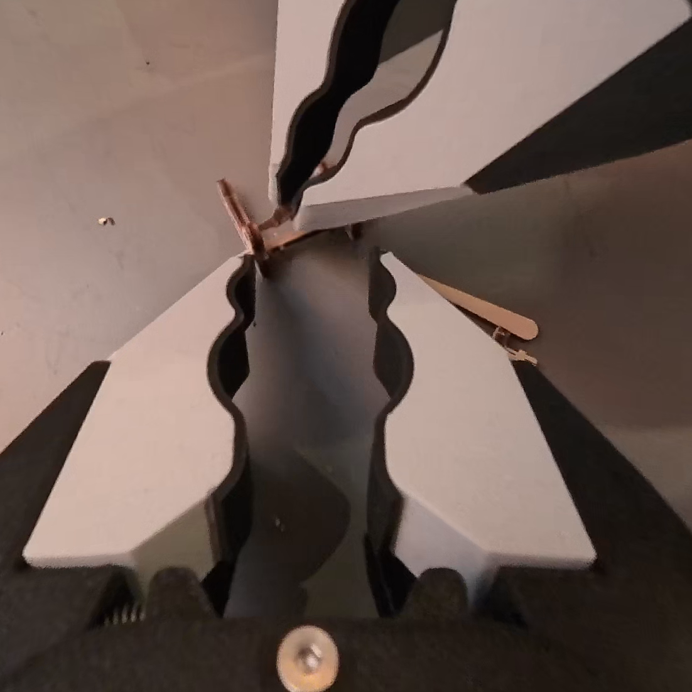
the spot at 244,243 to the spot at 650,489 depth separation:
8.4 cm
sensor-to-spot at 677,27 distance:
6.5 cm
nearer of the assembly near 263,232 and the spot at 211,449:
The spot at 211,449
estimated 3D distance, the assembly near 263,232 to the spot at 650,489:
12.2 cm
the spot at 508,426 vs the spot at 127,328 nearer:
The spot at 508,426
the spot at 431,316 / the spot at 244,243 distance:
7.8 cm
